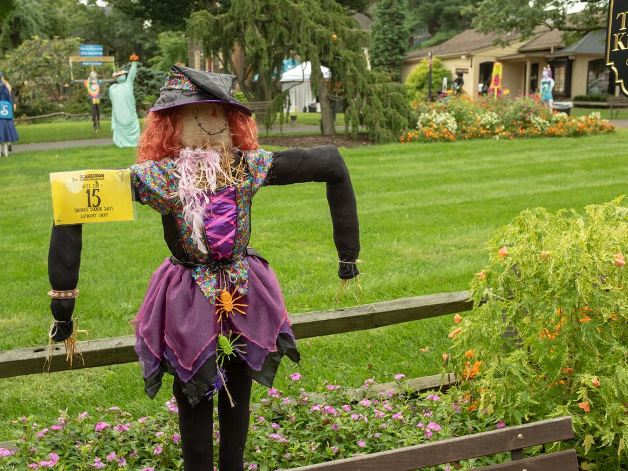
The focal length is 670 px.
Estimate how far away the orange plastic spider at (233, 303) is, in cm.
246.5
